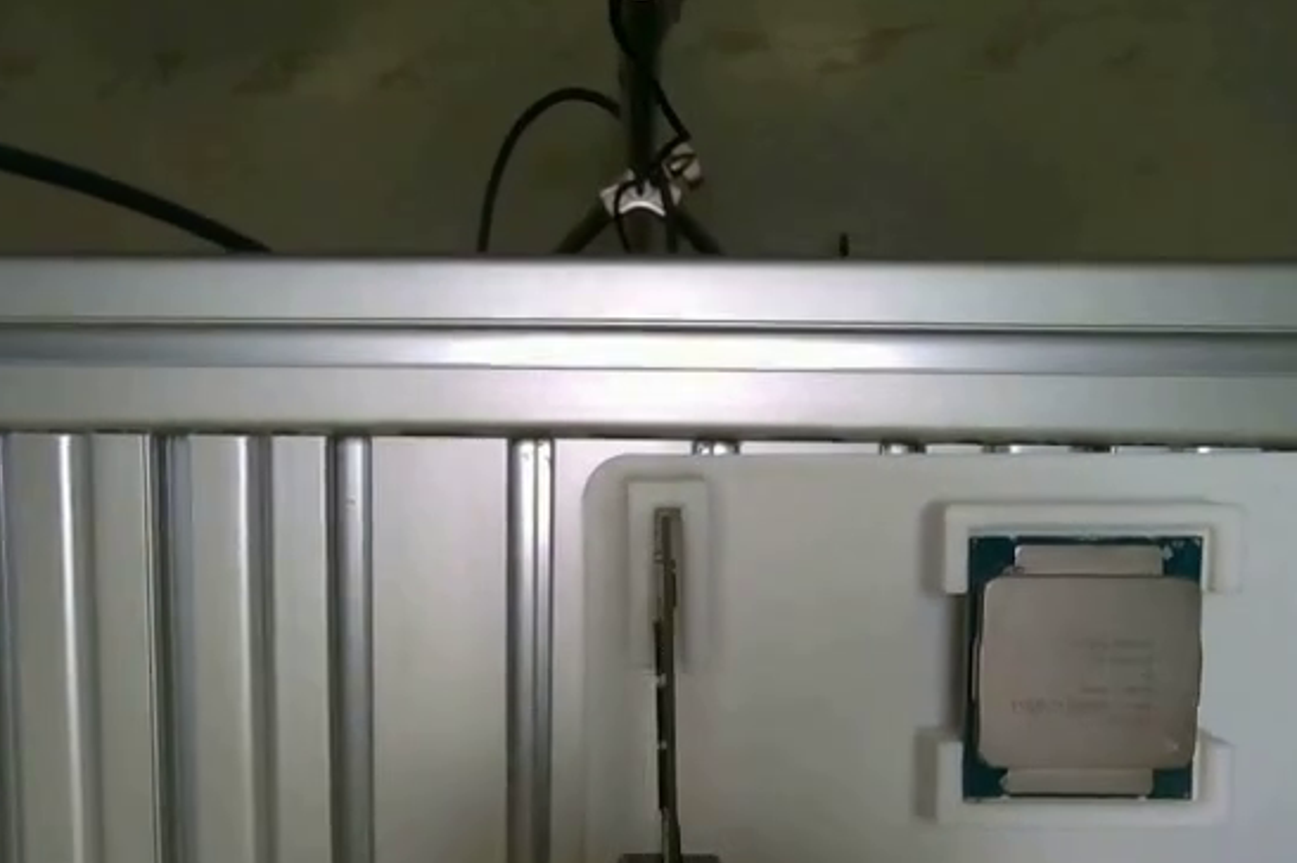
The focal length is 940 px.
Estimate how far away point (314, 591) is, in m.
0.206
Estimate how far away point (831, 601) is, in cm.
19.6
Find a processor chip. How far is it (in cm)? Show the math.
Pixel: (1082, 622)
Edges: (1083, 539), (1083, 795)
Apparent size = 795 - 539 = 256 px
Actual size ≈ 5.1 cm
Distance from the camera = focal length * actual size / apparent size = 940 * 5.1 / 256 = 18.7 cm
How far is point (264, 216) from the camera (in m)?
1.051
